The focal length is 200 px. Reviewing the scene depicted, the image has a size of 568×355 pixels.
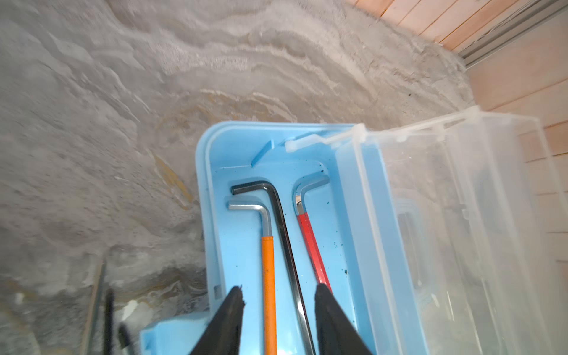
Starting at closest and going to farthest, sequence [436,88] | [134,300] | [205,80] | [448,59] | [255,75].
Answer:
[134,300] < [205,80] < [255,75] < [436,88] < [448,59]

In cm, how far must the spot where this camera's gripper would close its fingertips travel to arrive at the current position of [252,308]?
10.3

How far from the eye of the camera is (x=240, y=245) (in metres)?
0.18

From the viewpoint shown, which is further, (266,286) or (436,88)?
(436,88)

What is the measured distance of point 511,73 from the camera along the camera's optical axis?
0.44m

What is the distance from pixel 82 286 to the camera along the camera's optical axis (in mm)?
140

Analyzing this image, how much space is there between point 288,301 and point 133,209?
0.515ft

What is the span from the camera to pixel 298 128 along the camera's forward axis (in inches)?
5.91

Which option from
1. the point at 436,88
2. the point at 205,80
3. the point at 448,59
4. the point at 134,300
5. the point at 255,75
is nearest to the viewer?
the point at 134,300

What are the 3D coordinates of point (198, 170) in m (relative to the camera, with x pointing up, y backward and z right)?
(0.007, -0.118, -0.047)

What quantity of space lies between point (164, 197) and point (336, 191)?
0.18 metres

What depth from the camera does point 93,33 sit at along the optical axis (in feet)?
0.57

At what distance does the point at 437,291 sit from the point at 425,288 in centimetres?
2.5

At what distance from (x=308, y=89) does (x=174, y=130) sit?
0.548 ft

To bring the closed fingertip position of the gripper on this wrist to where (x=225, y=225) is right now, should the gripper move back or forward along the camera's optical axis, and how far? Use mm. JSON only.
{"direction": "forward", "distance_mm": 88}

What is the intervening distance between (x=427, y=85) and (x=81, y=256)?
0.53 metres

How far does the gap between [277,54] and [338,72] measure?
0.314ft

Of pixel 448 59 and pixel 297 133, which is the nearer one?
pixel 297 133

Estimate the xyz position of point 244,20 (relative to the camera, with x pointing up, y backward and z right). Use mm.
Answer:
(181, -237, -40)

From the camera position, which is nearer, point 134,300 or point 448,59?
point 134,300

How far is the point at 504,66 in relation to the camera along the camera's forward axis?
17.60 inches

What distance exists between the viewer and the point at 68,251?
141 millimetres

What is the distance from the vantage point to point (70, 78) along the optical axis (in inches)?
6.30

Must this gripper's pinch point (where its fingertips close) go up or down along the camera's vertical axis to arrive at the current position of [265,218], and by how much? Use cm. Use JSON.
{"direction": "up", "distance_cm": 1.9}

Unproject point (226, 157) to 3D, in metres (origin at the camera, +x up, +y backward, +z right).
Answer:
(0.020, -0.169, -0.044)

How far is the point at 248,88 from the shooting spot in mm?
222

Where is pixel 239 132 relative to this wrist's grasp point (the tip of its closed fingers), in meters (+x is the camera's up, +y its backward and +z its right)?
(0.083, -0.041, -0.025)
